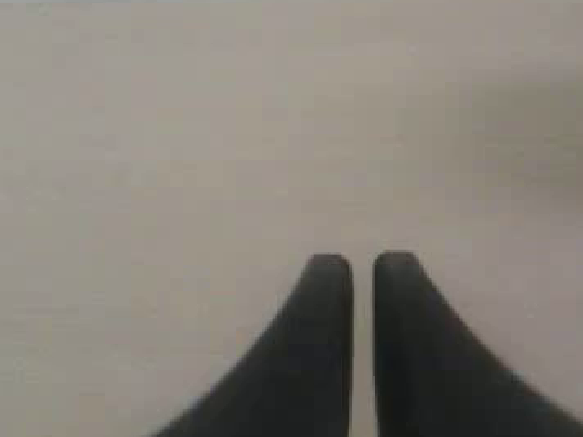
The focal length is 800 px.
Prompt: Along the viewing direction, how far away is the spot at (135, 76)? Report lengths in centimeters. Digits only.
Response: 60.1

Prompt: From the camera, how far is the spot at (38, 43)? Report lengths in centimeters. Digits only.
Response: 67.4

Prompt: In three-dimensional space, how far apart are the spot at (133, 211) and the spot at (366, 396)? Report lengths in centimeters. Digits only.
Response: 36.4

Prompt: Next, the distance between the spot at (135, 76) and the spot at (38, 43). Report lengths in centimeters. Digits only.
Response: 12.3

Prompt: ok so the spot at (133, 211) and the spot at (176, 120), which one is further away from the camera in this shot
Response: spot at (176, 120)

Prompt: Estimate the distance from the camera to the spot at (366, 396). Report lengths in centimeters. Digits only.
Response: 11.7

